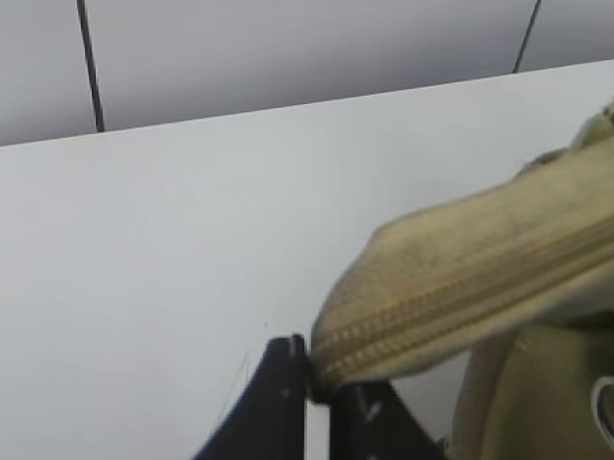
Judging from the image, how far is the surface at (x=230, y=108) from the surface at (x=241, y=52)? In centimetres, please. Leave out the unit. 5.0
What is the distance between the surface at (x=354, y=451) and the surface at (x=380, y=445), measured point to point? In centimetres, please. Leave out the unit. 0.3
Tell me by how much the surface at (x=241, y=52) is farther from the camera than the surface at (x=354, y=451). In centimetres, please. Leave out the unit. 41.9
Depth estimate for the surface at (x=380, y=445), please. In centimetres, please. Leave out the unit. 8.4
which is deeper the surface at (x=458, y=181) or the surface at (x=147, y=312) surface at (x=458, y=181)
nearer the camera? the surface at (x=315, y=279) or the surface at (x=230, y=108) surface at (x=315, y=279)
Could you work out the distance between the surface at (x=315, y=279) and the surface at (x=458, y=181)? In centimetres, please. Leave out the unit. 13.9
